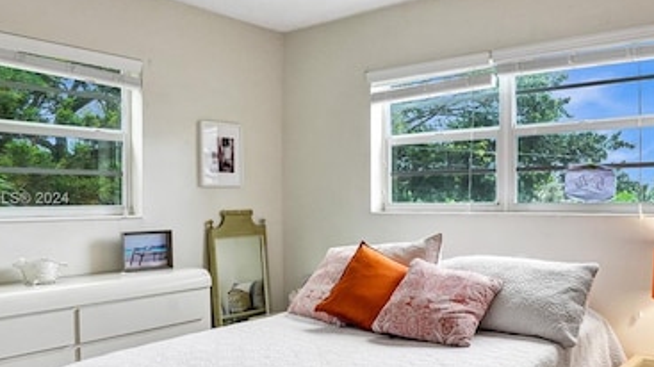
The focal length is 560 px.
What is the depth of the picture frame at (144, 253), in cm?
341.6
